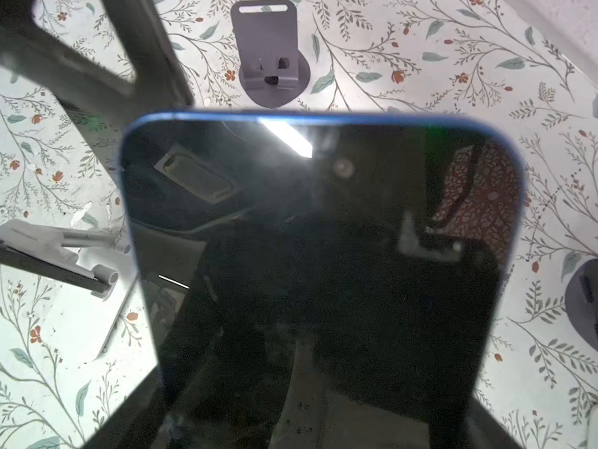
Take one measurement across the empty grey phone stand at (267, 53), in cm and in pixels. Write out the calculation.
Physical size ≈ 5.9 cm
Endpoints: (239, 57), (298, 49)
Apparent size = √((298 - 239)² + (57 - 49)²) = 60 px
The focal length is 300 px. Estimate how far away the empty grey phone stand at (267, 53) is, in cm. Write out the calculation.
Distance from the camera = focal length × physical size / apparent size = 300 × 5.9 / 60 = 29.5 cm
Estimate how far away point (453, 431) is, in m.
0.06
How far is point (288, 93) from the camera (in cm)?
35.6
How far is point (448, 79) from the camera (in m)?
0.35
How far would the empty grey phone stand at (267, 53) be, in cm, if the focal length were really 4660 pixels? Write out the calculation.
Distance from the camera = focal length × physical size / apparent size = 4660 × 5.9 / 60 = 458.2 cm
